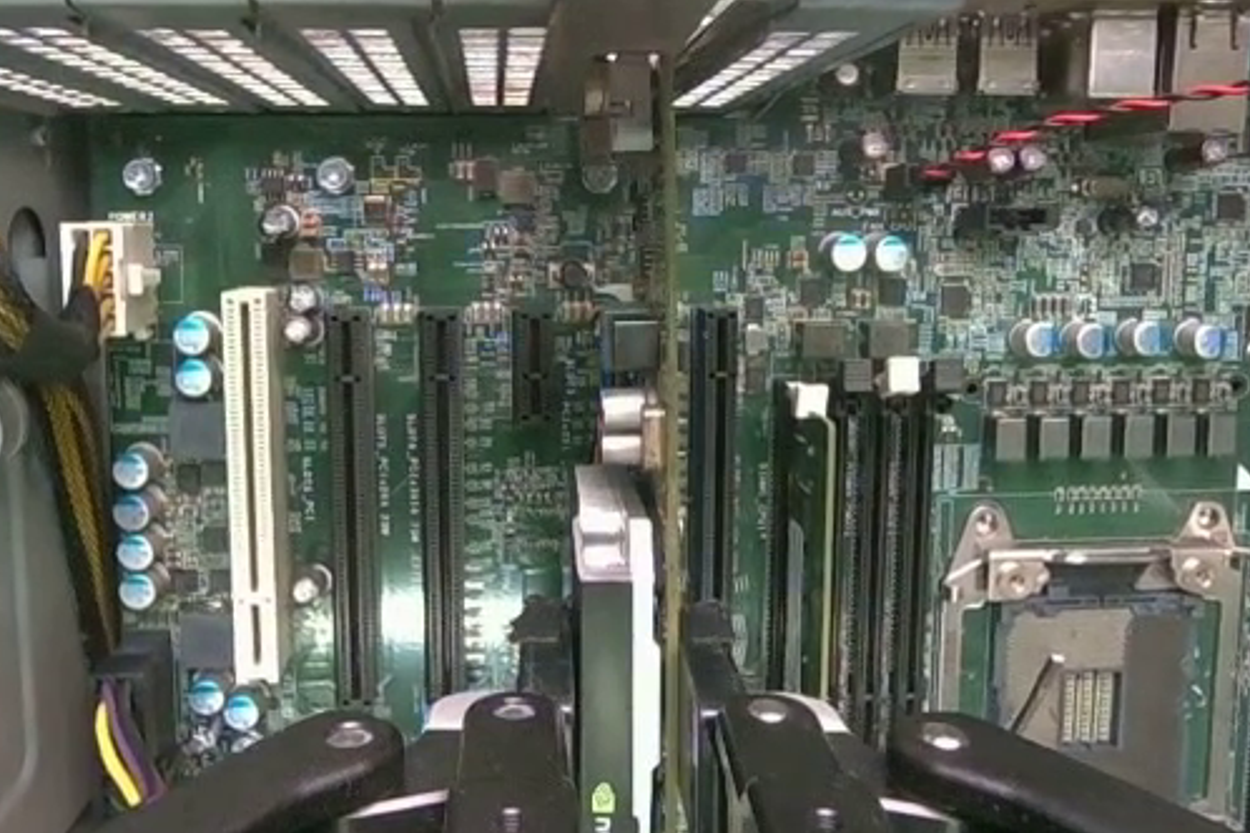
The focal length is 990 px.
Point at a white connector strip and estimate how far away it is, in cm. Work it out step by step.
Location: (249, 309)
Opposite edges: (251, 289), (263, 680)
Apparent size = sqrt((263 - 251)**2 + (680 - 289)**2) = 391 px
True size ~ 8.5 cm
Distance from the camera = focal length * true size / apparent size = 990 * 8.5 / 391 = 21.5 cm
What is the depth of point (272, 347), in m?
0.213
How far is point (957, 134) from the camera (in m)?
0.226
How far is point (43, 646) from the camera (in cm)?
20.4
